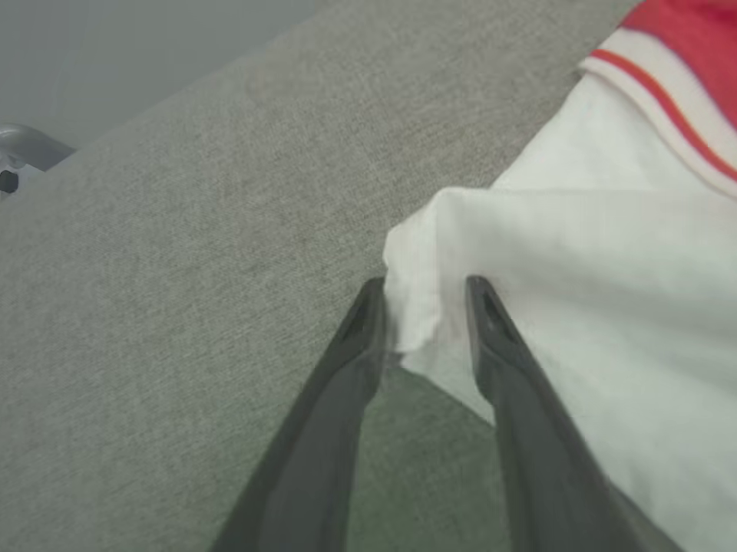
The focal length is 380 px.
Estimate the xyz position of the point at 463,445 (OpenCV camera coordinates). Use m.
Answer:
(0.024, 0.044, 0.095)

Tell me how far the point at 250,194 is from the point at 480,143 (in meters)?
0.08

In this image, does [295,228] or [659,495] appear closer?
[659,495]

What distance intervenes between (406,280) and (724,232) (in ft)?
0.28

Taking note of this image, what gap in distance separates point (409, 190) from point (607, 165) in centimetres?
6.0

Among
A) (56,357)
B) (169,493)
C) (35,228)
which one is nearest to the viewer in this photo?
(169,493)

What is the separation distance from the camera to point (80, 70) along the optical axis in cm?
35.4

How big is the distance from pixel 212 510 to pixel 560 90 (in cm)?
16.4

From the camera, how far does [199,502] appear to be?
113 millimetres

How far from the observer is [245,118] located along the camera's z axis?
0.15m

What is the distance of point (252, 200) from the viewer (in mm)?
134

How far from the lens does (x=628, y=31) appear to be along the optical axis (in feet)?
0.34

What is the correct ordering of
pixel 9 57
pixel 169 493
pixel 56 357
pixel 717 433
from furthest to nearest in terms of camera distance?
pixel 9 57 → pixel 56 357 → pixel 169 493 → pixel 717 433

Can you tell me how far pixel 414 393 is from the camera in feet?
0.33

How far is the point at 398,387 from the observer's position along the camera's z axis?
103 millimetres

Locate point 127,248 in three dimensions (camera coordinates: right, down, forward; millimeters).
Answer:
(-88, -11, 146)

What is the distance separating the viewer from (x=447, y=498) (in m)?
0.09

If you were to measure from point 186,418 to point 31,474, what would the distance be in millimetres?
65

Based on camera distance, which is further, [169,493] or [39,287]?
[39,287]

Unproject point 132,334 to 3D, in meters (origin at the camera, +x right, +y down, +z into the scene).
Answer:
(-0.079, 0.020, 0.134)

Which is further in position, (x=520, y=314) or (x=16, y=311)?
(x=16, y=311)

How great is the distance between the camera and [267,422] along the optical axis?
4.41 inches
